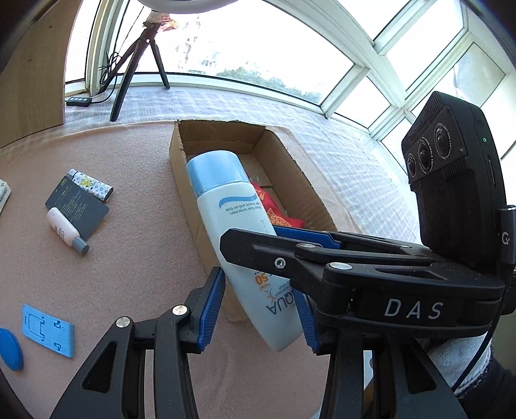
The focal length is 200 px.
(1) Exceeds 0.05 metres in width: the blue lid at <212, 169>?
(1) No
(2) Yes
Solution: 1
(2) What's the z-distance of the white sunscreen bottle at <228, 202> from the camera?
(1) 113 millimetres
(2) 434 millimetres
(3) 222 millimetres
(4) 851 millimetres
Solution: 1
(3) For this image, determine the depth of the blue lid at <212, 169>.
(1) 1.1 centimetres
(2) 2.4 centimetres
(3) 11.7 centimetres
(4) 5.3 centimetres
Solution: 3
